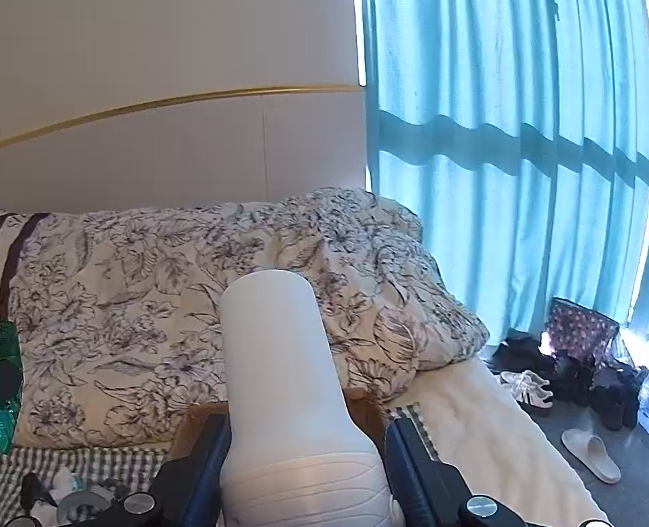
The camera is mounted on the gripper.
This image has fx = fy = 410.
Relative to the camera, point (343, 143) is deeper than point (253, 392) by 1238 mm.
In the depth comparison of point (291, 93) and point (130, 416), the closer one is point (130, 416).
The camera depth at point (458, 293) is 1651 mm.
The vector from point (413, 362) to point (343, 143) has a length of 903 mm.
In this image, the depth of point (413, 362) is roughly 626 mm.
